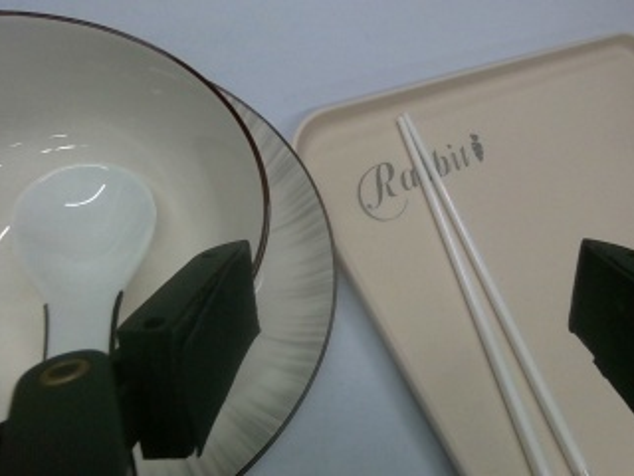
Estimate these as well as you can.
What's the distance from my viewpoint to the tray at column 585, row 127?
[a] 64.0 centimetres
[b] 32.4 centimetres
b
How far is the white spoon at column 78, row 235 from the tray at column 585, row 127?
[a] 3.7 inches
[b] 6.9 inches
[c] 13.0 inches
c
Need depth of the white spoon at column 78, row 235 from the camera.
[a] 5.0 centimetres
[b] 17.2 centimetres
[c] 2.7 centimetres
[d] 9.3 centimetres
b
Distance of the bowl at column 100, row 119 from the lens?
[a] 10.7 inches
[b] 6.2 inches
b
